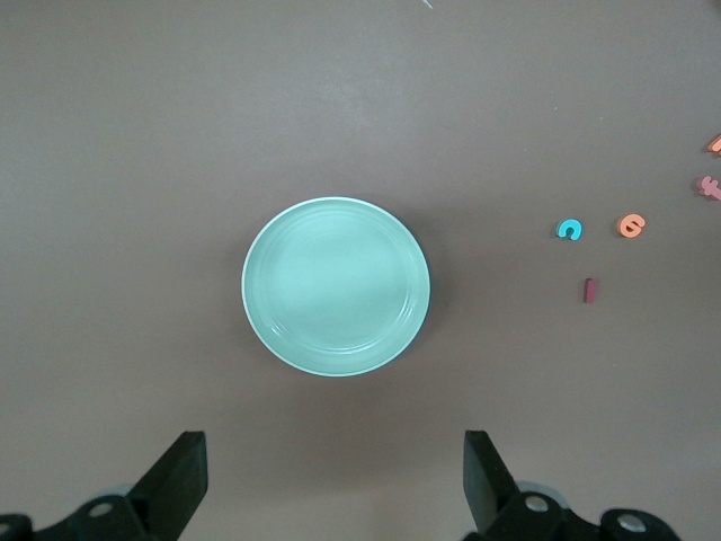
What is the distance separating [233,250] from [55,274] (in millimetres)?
197

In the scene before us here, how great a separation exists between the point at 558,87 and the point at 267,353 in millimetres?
419

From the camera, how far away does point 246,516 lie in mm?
561

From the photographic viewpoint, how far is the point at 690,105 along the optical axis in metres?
0.44

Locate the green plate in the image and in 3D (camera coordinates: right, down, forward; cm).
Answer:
(336, 286), at (-3.0, 1.3, 48.0)

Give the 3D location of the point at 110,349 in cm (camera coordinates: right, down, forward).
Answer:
(-28.9, 8.5, 49.5)

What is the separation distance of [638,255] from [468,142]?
0.23 metres

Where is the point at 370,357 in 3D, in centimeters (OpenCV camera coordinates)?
(0.7, 9.2, 48.6)

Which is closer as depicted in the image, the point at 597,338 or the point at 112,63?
the point at 112,63

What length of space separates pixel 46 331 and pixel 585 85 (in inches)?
25.03

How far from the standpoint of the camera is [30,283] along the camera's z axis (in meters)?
0.47

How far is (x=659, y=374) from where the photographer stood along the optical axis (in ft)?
1.71

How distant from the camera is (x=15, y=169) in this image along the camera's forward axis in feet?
1.45

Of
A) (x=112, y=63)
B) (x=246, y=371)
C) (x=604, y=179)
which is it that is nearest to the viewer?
(x=112, y=63)

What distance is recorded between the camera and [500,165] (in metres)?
0.45

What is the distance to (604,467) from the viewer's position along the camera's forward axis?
0.56 meters

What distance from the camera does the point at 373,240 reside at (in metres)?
0.47

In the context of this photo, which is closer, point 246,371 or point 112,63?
point 112,63
